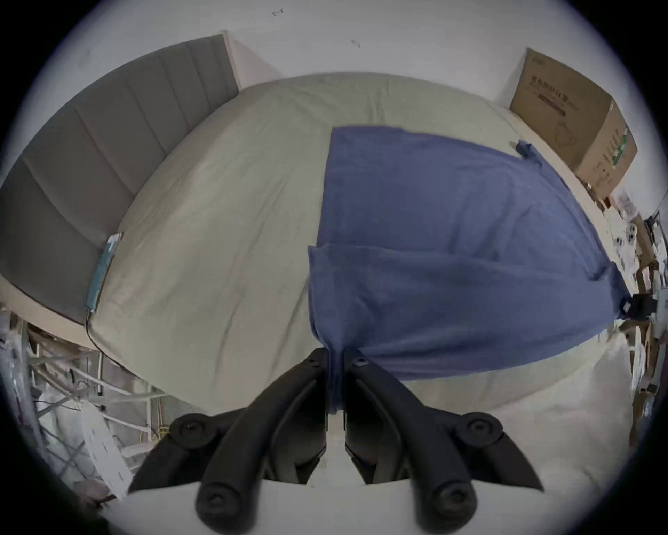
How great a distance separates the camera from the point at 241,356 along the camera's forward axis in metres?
0.14

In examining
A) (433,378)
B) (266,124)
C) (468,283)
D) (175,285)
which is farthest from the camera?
(266,124)

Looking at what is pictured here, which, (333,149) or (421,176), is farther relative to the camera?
(333,149)

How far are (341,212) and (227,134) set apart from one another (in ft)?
1.24

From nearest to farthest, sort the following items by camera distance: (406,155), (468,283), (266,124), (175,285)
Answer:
(468,283)
(175,285)
(406,155)
(266,124)

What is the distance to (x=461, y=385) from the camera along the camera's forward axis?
0.409ft

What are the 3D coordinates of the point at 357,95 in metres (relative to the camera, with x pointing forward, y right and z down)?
(0.408, 0.063, -0.477)

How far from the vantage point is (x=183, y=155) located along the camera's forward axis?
0.34 m

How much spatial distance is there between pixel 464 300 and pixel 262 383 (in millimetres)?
187

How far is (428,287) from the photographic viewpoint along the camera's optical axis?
0.16m

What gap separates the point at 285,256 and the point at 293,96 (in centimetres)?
56.6

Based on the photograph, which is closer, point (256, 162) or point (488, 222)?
point (488, 222)

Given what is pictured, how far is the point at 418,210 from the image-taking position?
203 mm

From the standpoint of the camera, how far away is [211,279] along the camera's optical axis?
180 mm

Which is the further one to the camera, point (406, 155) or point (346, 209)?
point (406, 155)

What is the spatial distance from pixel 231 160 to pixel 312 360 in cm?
34.7

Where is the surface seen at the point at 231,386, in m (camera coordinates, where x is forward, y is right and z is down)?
(0.133, -0.086, 0.100)

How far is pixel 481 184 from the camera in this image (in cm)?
22.3

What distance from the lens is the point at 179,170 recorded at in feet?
0.98

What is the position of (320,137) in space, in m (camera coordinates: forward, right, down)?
(0.289, -0.024, -0.222)

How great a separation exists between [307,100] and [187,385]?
0.63 metres

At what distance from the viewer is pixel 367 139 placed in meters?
0.28

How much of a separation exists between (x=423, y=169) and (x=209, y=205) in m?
0.30
